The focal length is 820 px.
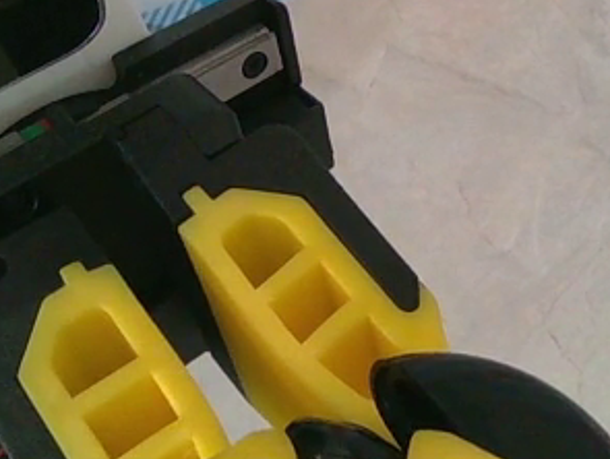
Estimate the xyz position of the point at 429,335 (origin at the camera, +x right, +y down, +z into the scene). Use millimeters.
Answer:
(18, 16, 121)

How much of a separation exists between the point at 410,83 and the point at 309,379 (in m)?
0.46

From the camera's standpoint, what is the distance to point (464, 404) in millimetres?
92

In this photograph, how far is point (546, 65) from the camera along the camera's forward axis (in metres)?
0.53

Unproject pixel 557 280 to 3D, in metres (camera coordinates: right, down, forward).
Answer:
(0.139, 0.028, 0.443)

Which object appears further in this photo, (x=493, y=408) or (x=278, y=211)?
(x=278, y=211)

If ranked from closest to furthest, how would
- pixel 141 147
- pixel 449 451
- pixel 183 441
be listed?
pixel 449 451 → pixel 183 441 → pixel 141 147

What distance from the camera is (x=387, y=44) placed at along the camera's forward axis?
0.58 metres

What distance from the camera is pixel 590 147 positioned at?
0.48 m

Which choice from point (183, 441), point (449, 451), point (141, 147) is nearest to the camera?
point (449, 451)

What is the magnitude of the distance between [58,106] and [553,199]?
379 mm

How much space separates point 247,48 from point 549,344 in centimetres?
31.8

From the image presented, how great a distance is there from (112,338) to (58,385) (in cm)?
1.0

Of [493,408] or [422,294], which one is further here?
[422,294]

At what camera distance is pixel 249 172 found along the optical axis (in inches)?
5.14

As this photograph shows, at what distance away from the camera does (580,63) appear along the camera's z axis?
1.713 ft

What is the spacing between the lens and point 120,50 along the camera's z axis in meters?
0.15

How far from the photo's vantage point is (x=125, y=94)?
145mm

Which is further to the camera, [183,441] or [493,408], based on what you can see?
[183,441]

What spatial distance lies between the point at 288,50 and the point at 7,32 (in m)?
0.07

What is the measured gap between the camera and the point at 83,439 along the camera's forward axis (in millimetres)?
111

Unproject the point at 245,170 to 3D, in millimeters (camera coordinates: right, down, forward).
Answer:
(-9, -10, 131)

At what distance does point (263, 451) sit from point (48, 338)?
4.3cm
